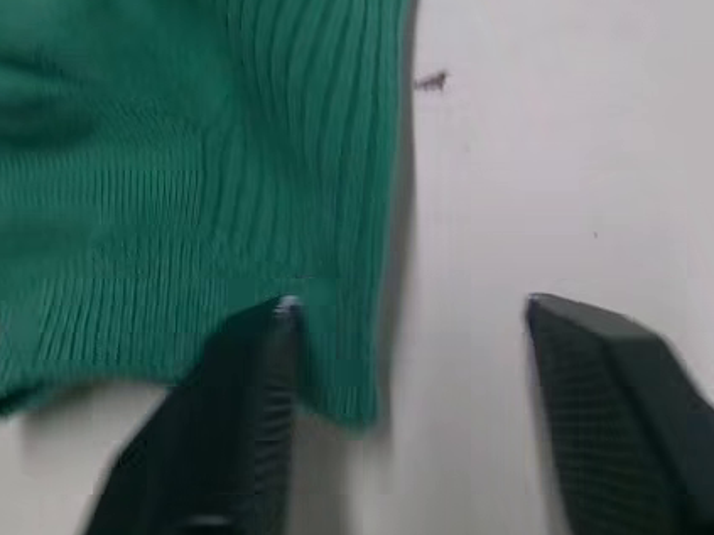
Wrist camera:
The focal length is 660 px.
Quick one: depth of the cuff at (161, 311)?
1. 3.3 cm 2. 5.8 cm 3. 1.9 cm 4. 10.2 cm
4. 10.2 cm
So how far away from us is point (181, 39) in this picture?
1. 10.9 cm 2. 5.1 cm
1. 10.9 cm
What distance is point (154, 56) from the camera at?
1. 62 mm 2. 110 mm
2. 110 mm
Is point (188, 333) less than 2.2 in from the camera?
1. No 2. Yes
1. No
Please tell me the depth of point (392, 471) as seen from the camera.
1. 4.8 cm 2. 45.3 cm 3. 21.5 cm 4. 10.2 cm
4. 10.2 cm
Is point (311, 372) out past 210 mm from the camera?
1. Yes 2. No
2. No
